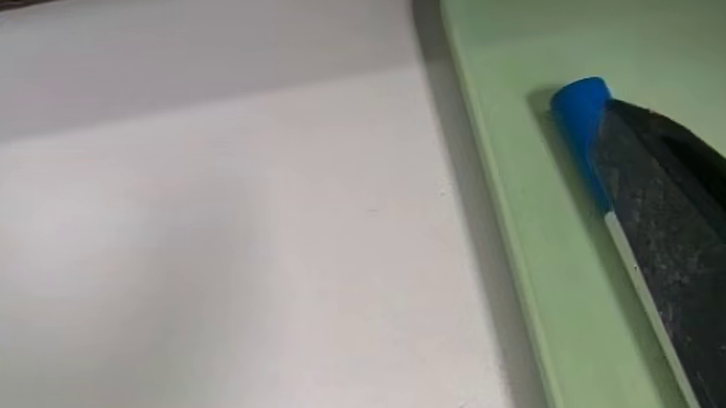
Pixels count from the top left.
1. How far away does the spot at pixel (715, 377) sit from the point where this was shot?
Around 10.4 centimeters.
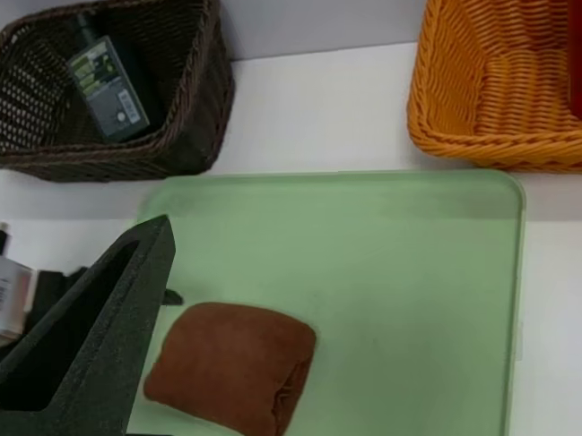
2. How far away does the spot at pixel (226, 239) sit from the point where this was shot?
Around 56.8 centimeters.
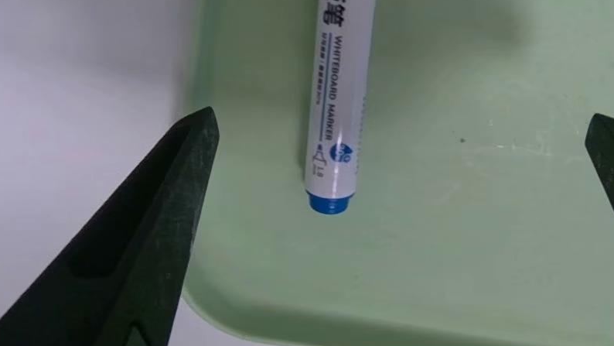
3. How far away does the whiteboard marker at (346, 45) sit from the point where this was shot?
Around 13.6 centimeters.
